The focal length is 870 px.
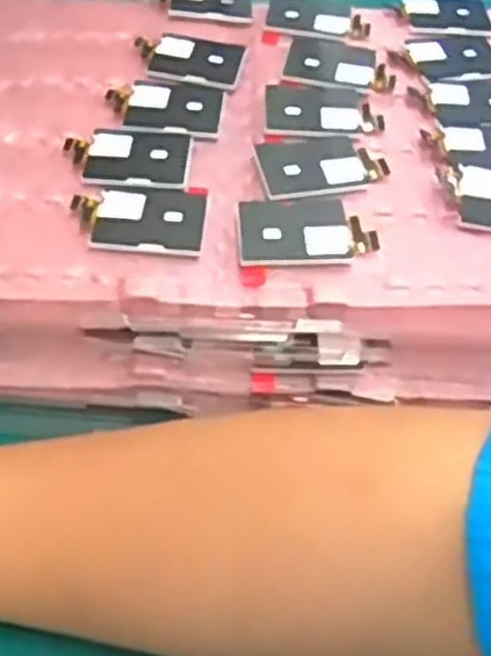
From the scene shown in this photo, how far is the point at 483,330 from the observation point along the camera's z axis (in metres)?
0.366

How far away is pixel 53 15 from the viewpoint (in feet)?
1.547

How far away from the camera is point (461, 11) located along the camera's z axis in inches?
19.05

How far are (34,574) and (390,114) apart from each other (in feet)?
0.874

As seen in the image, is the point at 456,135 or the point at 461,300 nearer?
the point at 461,300

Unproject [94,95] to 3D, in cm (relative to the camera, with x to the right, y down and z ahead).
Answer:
(-7.6, -11.6, 42.4)

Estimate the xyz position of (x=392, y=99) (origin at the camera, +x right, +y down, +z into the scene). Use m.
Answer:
(0.075, -0.116, 0.433)

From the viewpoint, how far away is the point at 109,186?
1.251ft

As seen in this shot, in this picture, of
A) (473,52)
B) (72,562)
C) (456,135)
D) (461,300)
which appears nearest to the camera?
(72,562)

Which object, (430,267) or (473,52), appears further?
(473,52)

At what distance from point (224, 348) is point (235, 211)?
6.0 cm

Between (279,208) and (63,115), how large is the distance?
0.398ft

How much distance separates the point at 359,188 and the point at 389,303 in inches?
2.42

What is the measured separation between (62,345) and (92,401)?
26mm

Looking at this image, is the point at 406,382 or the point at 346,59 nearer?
the point at 406,382

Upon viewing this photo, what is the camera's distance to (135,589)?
295mm

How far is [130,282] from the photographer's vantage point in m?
0.352

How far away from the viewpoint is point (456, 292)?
35.6 cm

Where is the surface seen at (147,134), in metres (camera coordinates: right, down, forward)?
(-0.046, -0.092, 0.402)

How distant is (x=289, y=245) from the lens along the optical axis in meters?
0.363

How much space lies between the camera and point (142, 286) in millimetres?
351

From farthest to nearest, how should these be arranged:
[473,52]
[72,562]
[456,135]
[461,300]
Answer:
[473,52] > [456,135] > [461,300] > [72,562]

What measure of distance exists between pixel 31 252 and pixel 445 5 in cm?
29.0
